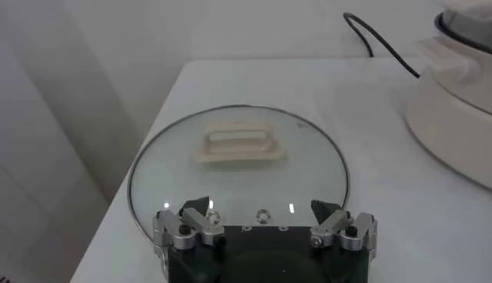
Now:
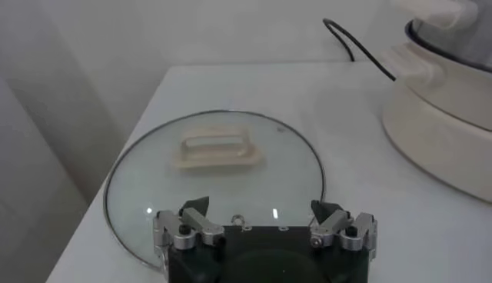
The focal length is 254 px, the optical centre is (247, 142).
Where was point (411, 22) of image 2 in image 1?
[441, 15]
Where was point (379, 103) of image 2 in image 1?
[401, 100]
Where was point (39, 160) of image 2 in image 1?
[59, 153]
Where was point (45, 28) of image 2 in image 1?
[66, 23]
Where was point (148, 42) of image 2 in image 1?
[166, 37]
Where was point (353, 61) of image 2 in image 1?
[372, 56]
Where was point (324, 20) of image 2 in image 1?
[345, 13]
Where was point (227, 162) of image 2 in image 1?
[250, 157]
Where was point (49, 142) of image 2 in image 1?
[67, 136]
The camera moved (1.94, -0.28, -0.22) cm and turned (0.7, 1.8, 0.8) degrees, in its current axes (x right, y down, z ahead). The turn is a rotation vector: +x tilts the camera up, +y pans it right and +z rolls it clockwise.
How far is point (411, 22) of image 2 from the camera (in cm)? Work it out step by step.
In image 1: (441, 15)
Lens distortion: small
Corrected for the turn = (441, 15) rotated by (-0.7, -1.8, -0.8) degrees = (426, 19)
Disparity in x = 426 - 411 = 15 px
Pixels from centre = 426 - 247 = 179 px
Depth = (focal length × move right - pixels from centre × move ahead) / disparity = (254 × 1.94 - 179 × (-0.22)) / 15 = (492.76 - (-39.38)) / 15 = 532.14 / 15 = 35.5 cm
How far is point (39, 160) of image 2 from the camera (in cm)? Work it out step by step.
In image 1: (59, 153)
Lens distortion: small
Corrected for the turn = (59, 153) rotated by (-0.7, -1.8, -0.8) degrees = (46, 159)
Disparity in x = 46 - 39 = 7 px, too small to triangulate
Depth ≈ 56.1 cm
